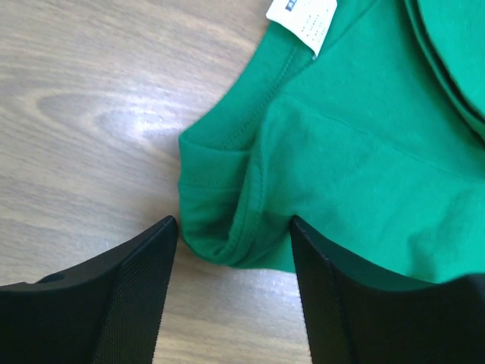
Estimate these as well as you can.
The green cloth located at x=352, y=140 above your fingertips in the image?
yes

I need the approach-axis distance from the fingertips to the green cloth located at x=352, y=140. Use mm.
roughly 34 millimeters

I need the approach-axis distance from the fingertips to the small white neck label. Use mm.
roughly 68 millimeters

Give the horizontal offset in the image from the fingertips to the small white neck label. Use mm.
right 36 millimeters

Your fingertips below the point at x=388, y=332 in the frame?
no

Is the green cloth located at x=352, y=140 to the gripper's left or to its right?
right

